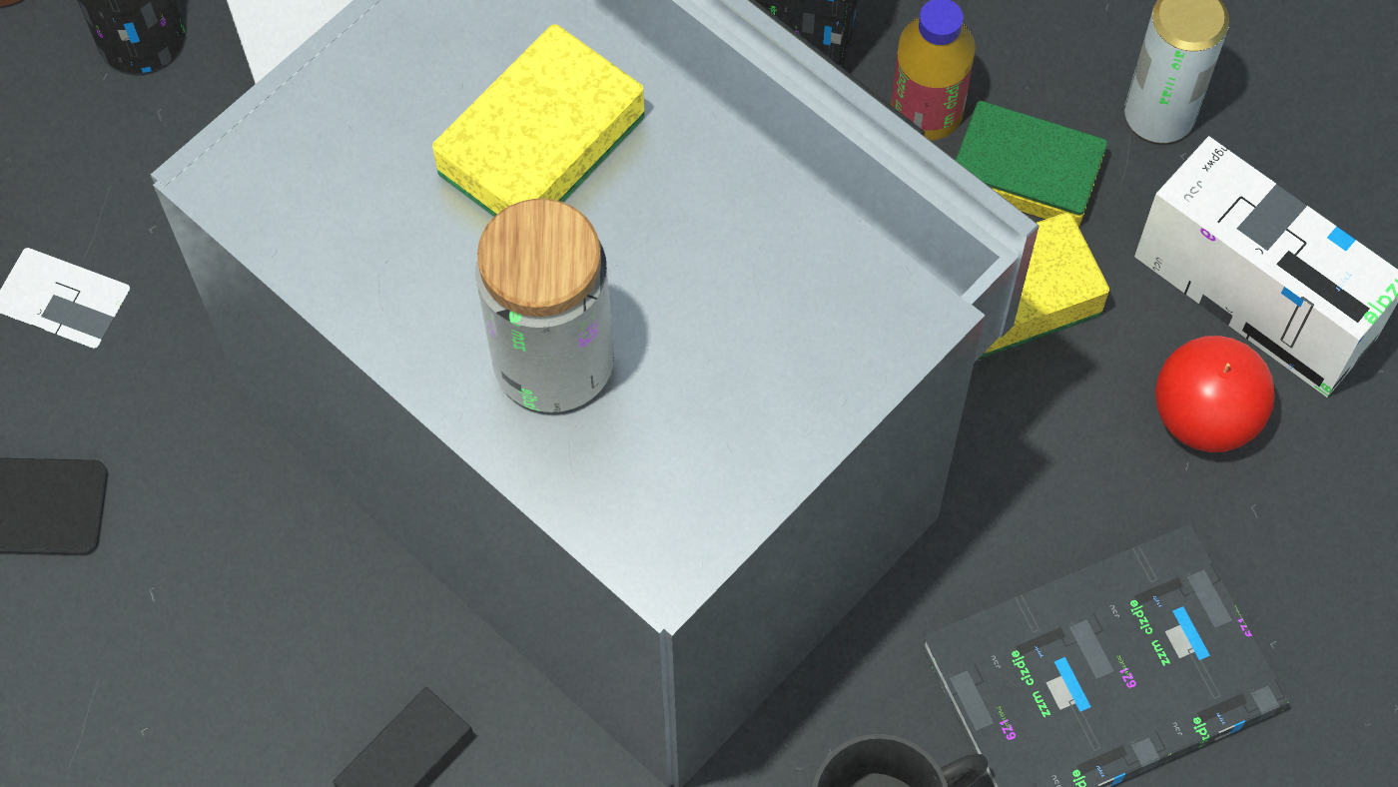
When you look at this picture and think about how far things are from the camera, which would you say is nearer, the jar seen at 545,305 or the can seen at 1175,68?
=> The jar
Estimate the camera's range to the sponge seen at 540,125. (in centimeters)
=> Roughly 140cm
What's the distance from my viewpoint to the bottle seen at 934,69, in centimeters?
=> Roughly 172cm
